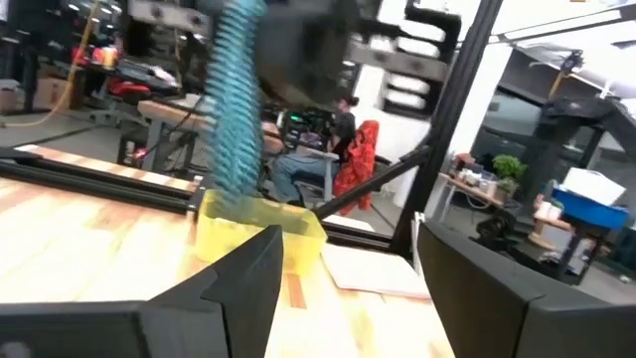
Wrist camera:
### How far to the side of the end effector does the yellow bin at (226, 228) lie?
1: 14 centimetres to the right
2: 14 centimetres to the left
2: 14 centimetres to the left

### Along the gripper's pointing direction, would the yellow bin at (226, 228) lie beyond a 67 centimetres advance?
1: Yes
2: No
2: No

